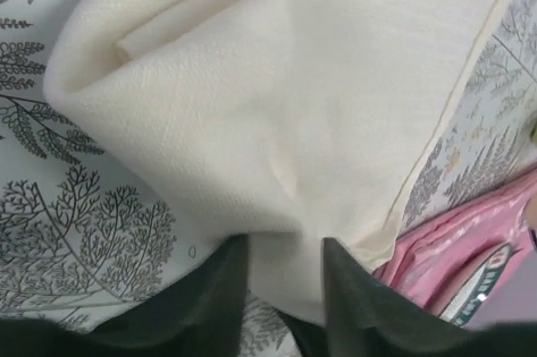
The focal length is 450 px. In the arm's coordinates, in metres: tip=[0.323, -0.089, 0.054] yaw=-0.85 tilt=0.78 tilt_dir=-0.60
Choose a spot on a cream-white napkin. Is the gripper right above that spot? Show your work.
Cream-white napkin: pixel (271, 65)
Going straight down, the gripper lands at: (268, 232)
Error right in the image ≈ 0.020 m
Error up in the image ≈ 0.049 m
Image right, in the arm's axes = (cos(yaw), sin(yaw)) = (cos(-0.85), sin(-0.85)) = (0.660, -0.751)
Image up, in the arm's axes = (-sin(yaw), cos(yaw)) = (0.751, 0.660)
Move = error right × image right + error up × image up = 0.020 × (0.660, -0.751) + 0.049 × (0.751, 0.660) = (0.050, 0.017) m
New position = tip + move = (0.323, -0.089) + (0.050, 0.017) = (0.373, -0.072) m
Distance to move = √(0.050² + 0.017²) = 0.053 m
Lined up (within 0.02 m)? 0.053 ≥ 0.02, so no
